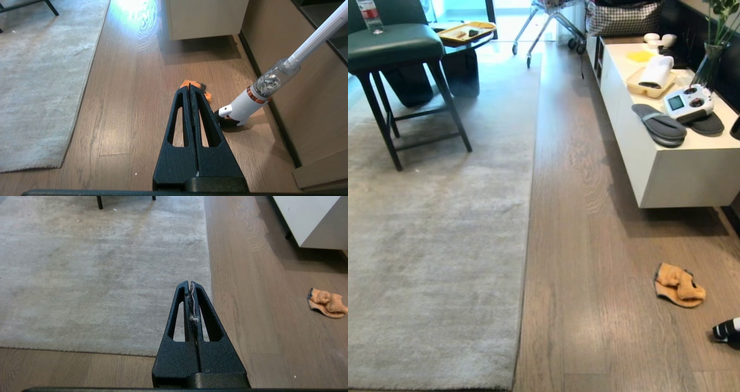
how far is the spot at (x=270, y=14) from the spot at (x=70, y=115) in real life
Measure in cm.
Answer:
101.1 cm.
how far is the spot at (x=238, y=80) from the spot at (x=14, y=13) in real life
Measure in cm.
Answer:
180.4 cm.
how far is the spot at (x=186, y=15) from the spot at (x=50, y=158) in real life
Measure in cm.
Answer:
86.3 cm.
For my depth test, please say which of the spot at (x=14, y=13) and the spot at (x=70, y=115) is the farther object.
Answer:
The spot at (x=14, y=13).
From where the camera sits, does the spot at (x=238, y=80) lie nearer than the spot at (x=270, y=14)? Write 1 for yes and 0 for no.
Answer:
0
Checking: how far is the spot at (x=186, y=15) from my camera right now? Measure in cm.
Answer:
82.2 cm.
